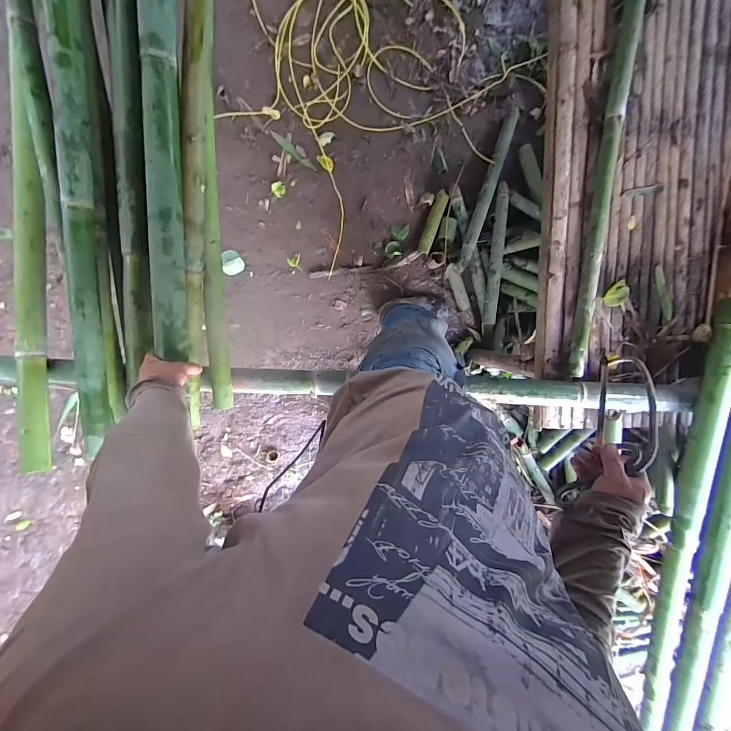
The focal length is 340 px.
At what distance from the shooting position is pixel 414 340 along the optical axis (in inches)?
23.45

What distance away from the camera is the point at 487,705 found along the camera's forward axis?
183 millimetres

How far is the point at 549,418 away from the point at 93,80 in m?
1.23

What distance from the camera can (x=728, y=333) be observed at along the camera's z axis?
0.70m

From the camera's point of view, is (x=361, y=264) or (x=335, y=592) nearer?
(x=335, y=592)

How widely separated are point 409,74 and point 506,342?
1.02 m

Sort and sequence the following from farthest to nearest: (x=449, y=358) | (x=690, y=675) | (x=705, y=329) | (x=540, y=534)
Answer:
(x=690, y=675) → (x=705, y=329) → (x=449, y=358) → (x=540, y=534)

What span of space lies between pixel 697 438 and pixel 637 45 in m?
0.87

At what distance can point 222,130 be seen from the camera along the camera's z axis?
118.0 cm

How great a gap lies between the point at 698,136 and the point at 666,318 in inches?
16.12

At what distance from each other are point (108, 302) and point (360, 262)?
2.733ft

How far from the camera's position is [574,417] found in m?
0.87

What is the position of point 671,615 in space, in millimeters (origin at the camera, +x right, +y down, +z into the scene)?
(815, 666, 917)

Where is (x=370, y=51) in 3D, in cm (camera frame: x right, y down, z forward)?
(1.9, -108.8, 119.3)

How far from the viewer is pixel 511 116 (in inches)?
48.47

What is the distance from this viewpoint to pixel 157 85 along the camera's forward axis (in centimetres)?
62.2

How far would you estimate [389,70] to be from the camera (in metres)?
1.21

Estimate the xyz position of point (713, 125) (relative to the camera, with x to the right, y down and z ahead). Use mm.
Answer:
(780, -538, 772)

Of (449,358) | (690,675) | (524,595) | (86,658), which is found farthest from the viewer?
(690,675)

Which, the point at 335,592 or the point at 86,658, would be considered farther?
the point at 335,592

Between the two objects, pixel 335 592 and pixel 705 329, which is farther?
pixel 705 329

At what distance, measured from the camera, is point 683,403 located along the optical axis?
81.0cm

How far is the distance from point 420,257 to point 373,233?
20.2 centimetres
